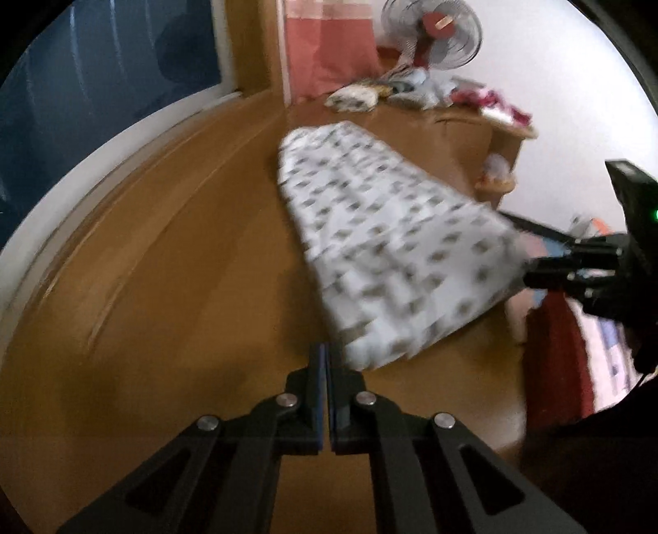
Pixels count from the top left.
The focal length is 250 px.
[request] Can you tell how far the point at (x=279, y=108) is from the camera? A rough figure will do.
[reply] Approximately 64 cm.
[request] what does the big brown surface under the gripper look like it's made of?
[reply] it looks like it's made of varnished wood.
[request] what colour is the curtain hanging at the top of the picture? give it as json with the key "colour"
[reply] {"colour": "coral pink"}
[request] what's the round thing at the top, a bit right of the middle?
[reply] it's an electric fan.
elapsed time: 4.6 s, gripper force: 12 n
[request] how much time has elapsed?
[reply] 4.6 s
